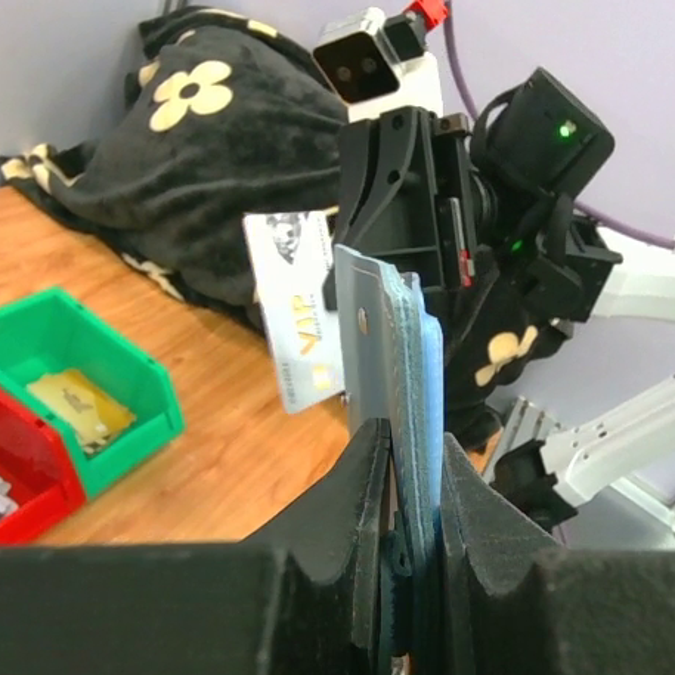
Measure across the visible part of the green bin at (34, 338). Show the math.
True size: about 18.7 cm
Edges: (6, 304), (147, 455)
Size in pixels = sqrt((147 - 6)^2 + (455 - 304)^2) = 207 px
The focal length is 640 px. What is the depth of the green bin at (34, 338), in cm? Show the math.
Distance = focal length * true size / size in pixels = 640 * 18.7 / 207 = 57.8 cm
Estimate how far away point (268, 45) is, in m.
0.834
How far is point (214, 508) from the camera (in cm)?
61.0
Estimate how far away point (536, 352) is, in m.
0.843
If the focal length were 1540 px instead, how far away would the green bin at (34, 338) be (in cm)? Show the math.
Distance = focal length * true size / size in pixels = 1540 * 18.7 / 207 = 139.1 cm
